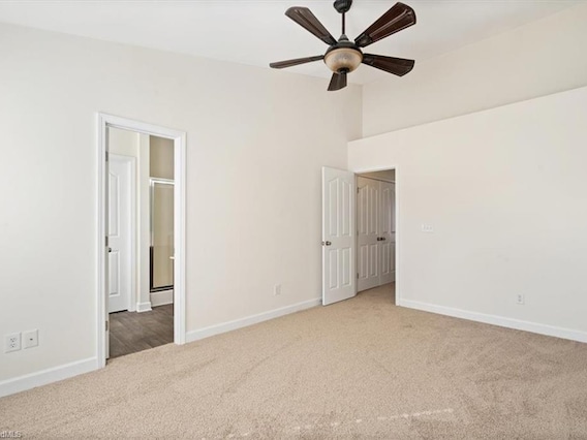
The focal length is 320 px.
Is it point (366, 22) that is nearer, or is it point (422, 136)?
point (366, 22)

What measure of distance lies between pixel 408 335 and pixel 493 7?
354 centimetres

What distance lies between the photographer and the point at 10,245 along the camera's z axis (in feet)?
7.95

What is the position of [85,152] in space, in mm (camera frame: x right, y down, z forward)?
(-1692, -552, 2728)

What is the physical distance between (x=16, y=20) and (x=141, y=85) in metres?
0.88

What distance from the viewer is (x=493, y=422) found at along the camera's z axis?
1.91 meters

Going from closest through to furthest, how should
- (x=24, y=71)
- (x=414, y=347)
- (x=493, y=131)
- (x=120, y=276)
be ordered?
(x=24, y=71)
(x=414, y=347)
(x=493, y=131)
(x=120, y=276)

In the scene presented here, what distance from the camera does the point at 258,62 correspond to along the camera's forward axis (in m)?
3.79

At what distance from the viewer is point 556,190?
10.7 ft

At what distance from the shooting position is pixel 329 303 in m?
4.66

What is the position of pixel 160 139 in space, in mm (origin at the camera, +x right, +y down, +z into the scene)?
(-2034, -1233, 5096)

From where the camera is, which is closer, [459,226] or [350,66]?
[350,66]

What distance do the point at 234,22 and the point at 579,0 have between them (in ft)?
11.9

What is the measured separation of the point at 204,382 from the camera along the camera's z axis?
8.22ft

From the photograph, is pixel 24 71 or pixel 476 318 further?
pixel 476 318

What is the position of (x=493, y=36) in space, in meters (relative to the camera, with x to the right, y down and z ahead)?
(2.55, -2.33, 4.02)

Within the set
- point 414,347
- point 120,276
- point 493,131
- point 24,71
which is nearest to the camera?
point 24,71

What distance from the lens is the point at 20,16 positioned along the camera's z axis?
2.37 m

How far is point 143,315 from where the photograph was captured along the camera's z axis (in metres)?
4.41

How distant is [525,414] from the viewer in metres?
1.98

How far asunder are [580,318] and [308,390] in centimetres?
290

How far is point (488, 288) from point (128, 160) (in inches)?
194

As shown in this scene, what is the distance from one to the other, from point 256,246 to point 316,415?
2.17 m
